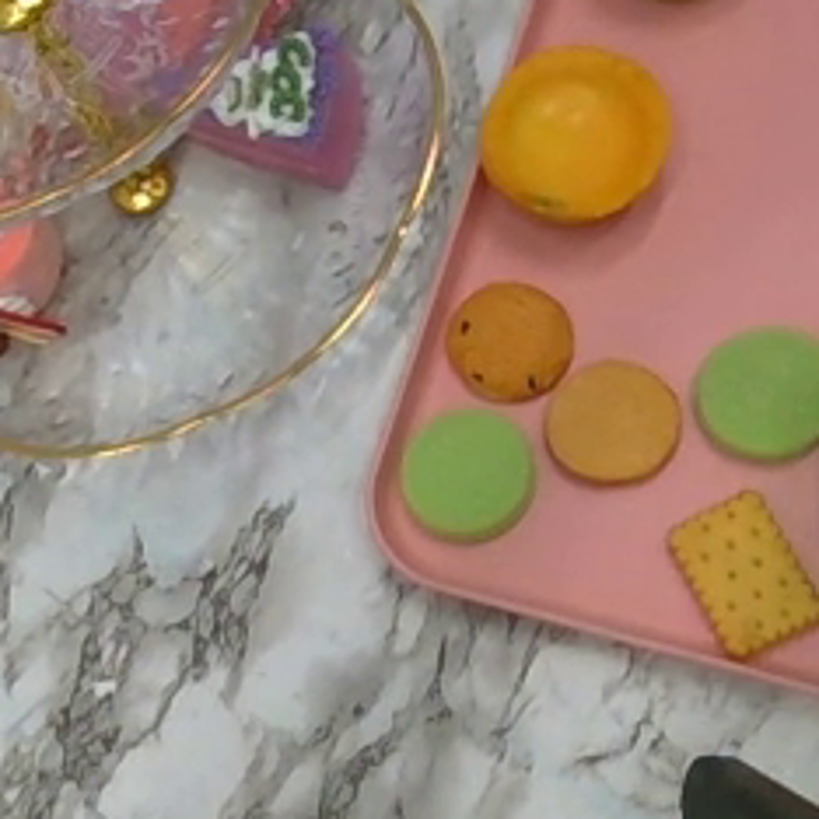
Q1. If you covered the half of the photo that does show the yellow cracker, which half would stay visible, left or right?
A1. left

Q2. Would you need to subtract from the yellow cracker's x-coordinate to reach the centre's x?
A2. yes

